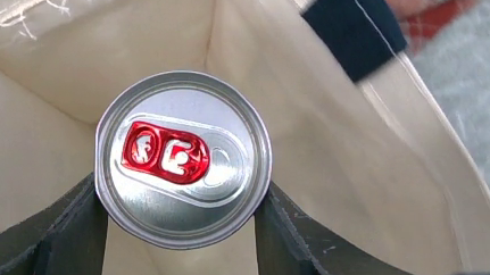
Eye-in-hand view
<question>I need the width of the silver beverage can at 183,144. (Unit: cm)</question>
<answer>5.0 centimetres.</answer>
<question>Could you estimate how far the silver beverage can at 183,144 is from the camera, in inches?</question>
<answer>5.1 inches.</answer>
